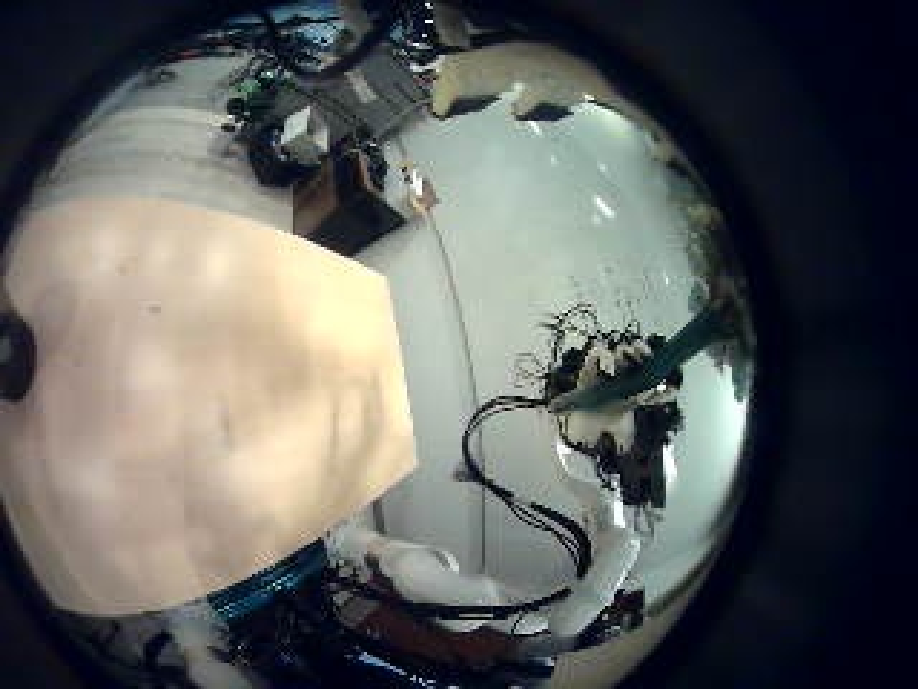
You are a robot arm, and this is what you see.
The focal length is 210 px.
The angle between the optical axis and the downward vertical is 77°.
